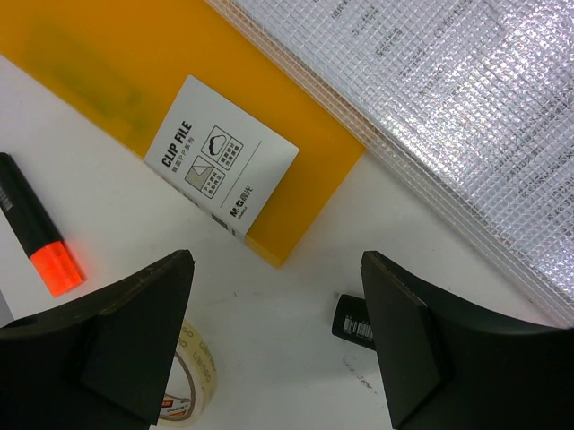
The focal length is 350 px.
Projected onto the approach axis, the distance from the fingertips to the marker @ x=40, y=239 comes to 5.3 centimetres.
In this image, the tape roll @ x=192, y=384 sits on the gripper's left.
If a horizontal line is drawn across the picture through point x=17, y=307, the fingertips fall above it.
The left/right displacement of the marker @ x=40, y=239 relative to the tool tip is 15.8 centimetres left.
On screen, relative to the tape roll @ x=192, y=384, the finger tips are higher.
